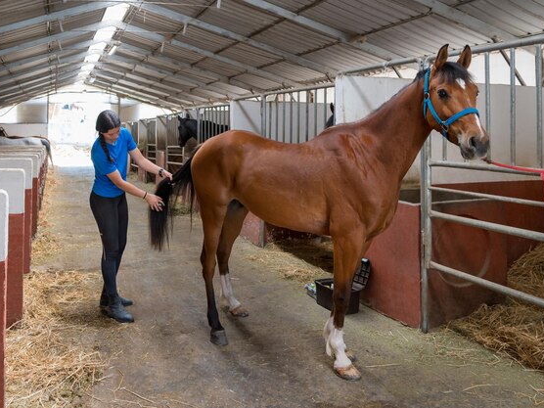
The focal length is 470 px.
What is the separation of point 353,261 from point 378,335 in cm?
68

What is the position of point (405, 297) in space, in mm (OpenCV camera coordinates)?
(848, 596, 2954)

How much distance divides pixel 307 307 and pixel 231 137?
1.30 meters

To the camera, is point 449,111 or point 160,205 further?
point 160,205

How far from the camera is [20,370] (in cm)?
220

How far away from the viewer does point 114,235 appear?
295cm

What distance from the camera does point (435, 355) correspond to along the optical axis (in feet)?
8.30

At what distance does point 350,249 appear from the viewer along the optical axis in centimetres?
239

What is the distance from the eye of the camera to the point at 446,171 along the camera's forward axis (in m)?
3.67

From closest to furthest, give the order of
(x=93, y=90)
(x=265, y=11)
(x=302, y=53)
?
(x=265, y=11) < (x=302, y=53) < (x=93, y=90)

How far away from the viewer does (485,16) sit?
6284 millimetres

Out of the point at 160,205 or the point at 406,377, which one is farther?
the point at 160,205

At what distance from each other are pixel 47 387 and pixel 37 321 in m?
0.85

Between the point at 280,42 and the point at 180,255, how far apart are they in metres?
6.38

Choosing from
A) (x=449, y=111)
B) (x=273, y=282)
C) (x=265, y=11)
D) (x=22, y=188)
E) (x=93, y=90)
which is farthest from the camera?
(x=93, y=90)

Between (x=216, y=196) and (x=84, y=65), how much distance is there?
17.0 metres

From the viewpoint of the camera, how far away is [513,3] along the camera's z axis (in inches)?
226

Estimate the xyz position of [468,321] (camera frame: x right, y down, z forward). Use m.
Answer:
(1.23, 0.74, 2.93)

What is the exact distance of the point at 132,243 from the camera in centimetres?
526

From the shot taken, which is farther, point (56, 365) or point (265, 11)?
point (265, 11)

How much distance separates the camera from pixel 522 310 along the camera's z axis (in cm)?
290

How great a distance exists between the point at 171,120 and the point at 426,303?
8573 mm

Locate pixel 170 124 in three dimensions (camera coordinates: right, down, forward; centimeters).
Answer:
(-227, -177, 1046)
